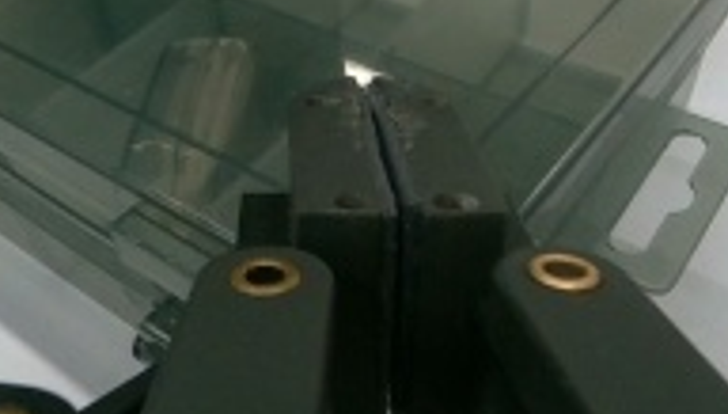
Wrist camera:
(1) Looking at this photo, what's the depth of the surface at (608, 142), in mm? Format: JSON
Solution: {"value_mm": 119}
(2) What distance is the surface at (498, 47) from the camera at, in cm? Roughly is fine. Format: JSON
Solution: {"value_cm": 14}
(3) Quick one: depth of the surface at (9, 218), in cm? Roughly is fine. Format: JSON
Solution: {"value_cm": 18}
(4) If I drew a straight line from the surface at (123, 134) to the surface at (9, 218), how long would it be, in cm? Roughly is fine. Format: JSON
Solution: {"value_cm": 6}
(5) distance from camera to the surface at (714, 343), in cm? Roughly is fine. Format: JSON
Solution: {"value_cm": 16}
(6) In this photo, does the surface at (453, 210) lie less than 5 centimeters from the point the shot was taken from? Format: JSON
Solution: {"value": false}
